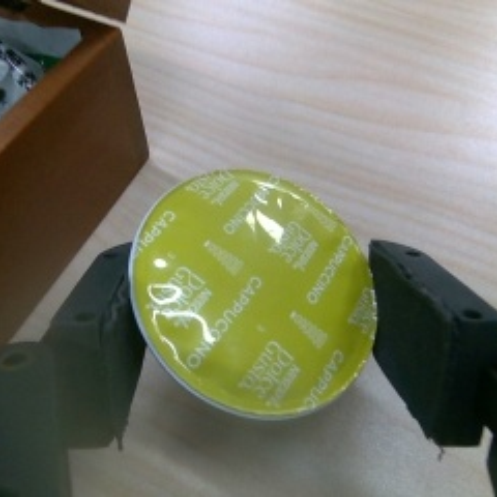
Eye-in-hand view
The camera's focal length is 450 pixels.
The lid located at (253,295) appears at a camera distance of 8.1 cm.
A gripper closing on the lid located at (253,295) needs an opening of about 4.8 cm.
